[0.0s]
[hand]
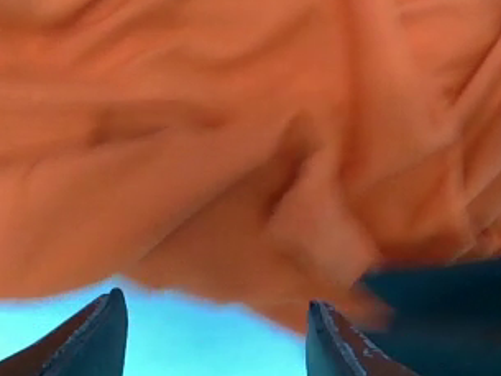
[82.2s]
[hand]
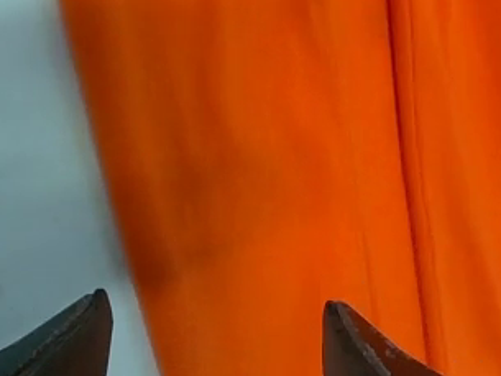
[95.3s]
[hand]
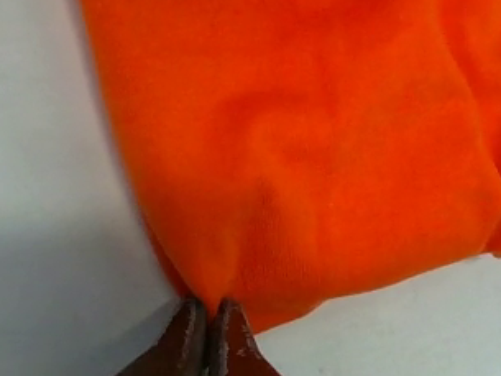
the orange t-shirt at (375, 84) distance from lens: 17.2 cm
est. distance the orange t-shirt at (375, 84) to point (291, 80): 2.5 cm
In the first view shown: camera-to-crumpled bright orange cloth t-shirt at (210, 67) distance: 29.2 cm
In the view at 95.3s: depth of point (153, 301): 14.7 cm
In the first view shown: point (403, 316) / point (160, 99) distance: 13.4 cm
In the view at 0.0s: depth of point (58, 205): 24.3 cm
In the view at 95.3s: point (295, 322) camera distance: 17.0 cm
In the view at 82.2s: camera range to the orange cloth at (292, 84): 22.1 cm
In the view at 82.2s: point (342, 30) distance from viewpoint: 23.5 cm
